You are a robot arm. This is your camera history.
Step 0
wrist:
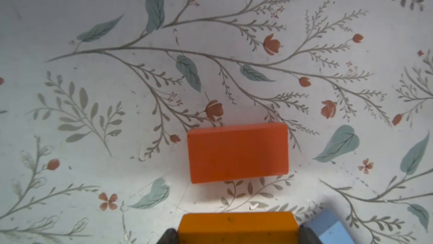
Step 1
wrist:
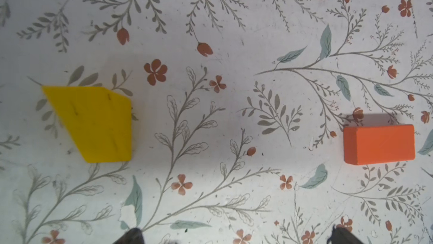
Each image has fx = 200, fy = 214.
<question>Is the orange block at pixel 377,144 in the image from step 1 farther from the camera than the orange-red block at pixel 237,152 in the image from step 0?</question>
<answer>yes</answer>
